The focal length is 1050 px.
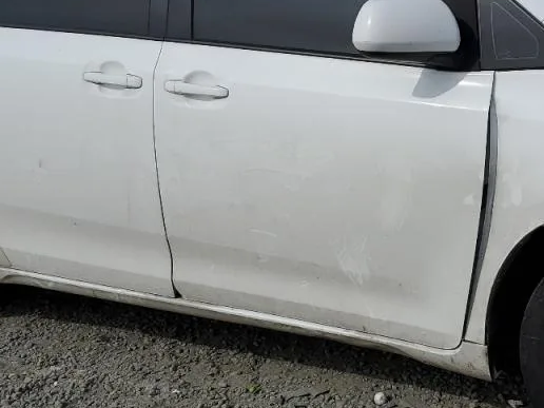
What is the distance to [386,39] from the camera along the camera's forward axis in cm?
302

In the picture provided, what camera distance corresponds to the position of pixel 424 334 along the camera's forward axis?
336cm

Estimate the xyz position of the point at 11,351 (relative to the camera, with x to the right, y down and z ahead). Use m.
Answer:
(-1.07, 0.61, 4.47)

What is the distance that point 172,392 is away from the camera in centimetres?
398

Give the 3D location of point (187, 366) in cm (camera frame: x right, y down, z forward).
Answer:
(-33, 64, 420)

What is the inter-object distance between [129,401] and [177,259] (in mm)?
567

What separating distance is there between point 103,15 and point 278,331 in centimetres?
136

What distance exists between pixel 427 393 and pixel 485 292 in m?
0.79

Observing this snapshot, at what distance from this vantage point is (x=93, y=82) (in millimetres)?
3817

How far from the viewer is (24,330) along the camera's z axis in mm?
4689

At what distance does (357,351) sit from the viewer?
4241 mm

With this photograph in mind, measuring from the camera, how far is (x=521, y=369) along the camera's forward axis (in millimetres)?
3232

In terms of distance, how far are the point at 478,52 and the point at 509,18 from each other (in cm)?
14

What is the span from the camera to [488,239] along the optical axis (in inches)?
123

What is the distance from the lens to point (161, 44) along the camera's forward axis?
12.2ft

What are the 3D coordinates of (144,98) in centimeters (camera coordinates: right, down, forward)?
(-44, -37, 370)

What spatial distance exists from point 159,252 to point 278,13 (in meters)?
0.98
